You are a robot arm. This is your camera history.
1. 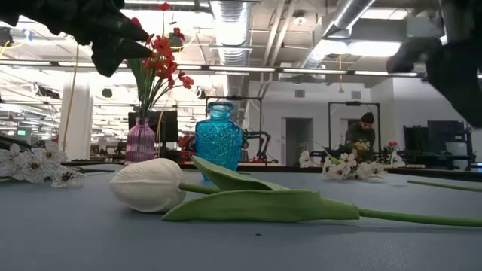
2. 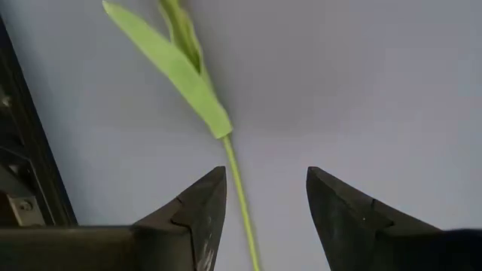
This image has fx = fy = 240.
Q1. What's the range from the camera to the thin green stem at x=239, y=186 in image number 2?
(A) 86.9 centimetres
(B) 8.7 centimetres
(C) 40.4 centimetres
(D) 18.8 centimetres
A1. D

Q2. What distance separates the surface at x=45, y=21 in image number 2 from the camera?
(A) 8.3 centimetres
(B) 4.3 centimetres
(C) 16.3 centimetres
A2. C

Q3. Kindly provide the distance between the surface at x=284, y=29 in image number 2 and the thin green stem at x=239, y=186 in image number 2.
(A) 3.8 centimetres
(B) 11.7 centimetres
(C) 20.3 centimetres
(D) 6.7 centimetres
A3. B

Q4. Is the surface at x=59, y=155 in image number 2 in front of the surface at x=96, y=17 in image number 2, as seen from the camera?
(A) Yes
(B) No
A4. B

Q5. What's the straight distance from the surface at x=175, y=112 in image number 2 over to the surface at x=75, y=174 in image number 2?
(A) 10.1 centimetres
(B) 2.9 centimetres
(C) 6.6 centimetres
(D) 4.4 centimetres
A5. A

